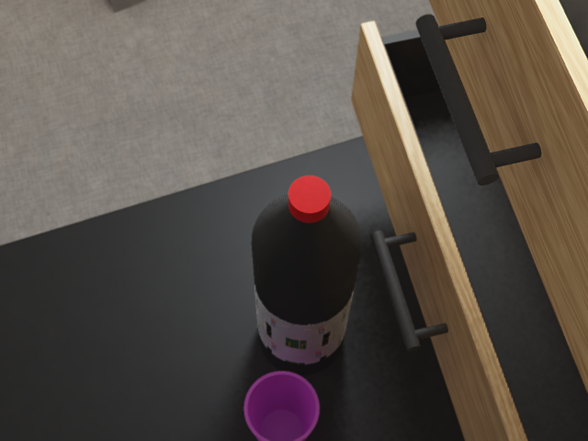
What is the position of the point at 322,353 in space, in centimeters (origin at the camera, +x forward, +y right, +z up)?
(83.1, 2.7, -12.6)

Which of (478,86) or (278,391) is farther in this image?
(278,391)

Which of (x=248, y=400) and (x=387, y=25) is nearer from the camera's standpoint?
(x=248, y=400)

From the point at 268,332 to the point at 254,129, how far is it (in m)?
1.250

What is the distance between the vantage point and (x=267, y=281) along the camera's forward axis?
0.690m

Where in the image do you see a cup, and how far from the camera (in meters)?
[281, 407], 0.862 meters

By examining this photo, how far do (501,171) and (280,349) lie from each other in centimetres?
38.3

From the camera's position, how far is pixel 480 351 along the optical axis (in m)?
0.618

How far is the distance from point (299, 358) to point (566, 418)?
0.248 m

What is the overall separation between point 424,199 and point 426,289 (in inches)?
3.52

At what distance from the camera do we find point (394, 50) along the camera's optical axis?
0.774 meters

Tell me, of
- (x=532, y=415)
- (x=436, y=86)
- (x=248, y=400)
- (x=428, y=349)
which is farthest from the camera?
(x=428, y=349)

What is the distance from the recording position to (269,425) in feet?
2.820

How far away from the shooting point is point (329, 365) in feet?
2.917

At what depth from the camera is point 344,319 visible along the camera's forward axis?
789 mm

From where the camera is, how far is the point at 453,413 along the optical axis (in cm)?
87.1

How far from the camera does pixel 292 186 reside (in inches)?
24.71

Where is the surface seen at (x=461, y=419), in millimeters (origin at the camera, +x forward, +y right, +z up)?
(702, 134, -159)
